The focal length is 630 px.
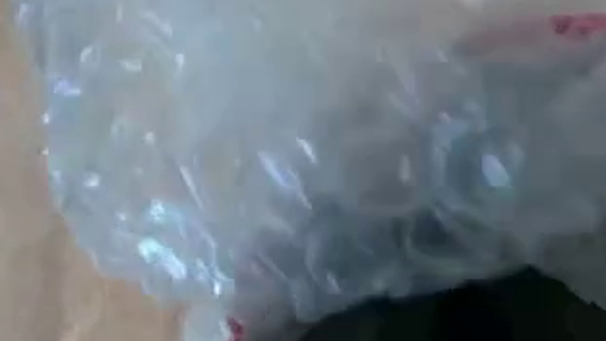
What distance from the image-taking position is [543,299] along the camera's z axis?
0.228ft

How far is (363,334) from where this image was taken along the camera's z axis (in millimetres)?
63

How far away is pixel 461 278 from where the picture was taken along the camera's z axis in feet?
0.26

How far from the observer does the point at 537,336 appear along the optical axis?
62mm
